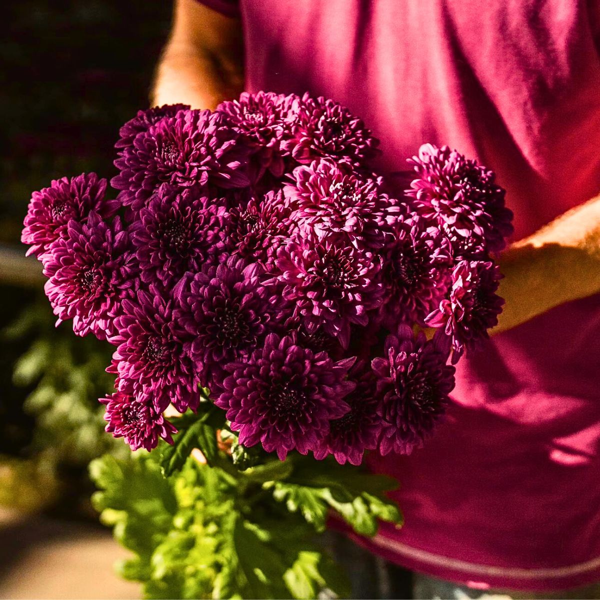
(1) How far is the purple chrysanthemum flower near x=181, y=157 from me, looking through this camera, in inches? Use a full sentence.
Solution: Looking through the camera, the purple chrysanthemum flower near x=181, y=157 is about 24.1in away.
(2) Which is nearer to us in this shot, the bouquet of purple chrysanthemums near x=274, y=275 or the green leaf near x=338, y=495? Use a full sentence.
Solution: In this photo, of the bouquet of purple chrysanthemums near x=274, y=275 and the green leaf near x=338, y=495, the one closer to the camera is the bouquet of purple chrysanthemums.
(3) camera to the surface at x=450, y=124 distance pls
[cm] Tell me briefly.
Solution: The surface at x=450, y=124 sits 73.7cm from the camera.
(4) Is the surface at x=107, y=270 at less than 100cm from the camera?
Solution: Yes.
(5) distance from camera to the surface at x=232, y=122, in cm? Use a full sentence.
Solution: In camera coordinates, the surface at x=232, y=122 has a depth of 64.0cm.
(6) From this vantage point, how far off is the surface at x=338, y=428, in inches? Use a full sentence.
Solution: Seen from the camera, the surface at x=338, y=428 lies at a depth of 23.1in.
